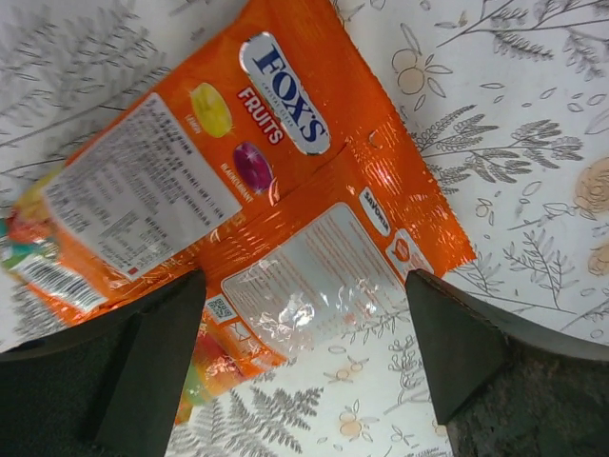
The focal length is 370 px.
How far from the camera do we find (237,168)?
0.134m

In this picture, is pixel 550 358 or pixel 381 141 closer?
pixel 550 358

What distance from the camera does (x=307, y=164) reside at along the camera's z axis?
0.450 feet

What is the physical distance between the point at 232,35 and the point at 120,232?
8.2cm

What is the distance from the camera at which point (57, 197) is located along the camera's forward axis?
13.7cm

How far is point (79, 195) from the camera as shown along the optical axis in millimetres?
136

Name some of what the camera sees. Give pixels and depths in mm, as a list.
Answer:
- orange packet (277,190): 139 mm

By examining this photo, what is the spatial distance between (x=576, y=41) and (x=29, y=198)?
8.61 inches

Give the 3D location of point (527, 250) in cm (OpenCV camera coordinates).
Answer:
(10.7, 0.9, 18.0)

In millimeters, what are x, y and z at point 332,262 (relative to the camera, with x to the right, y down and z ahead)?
(10, 12, 150)

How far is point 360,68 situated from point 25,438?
5.31 inches

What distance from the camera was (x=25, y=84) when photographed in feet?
0.463

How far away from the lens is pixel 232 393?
0.680ft

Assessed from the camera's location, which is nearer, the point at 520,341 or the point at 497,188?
the point at 520,341

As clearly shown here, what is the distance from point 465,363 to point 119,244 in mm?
126

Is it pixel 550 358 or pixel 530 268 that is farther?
pixel 530 268

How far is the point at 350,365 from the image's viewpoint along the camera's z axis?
7.99 inches

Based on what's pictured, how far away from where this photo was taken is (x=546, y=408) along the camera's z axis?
0.209 feet
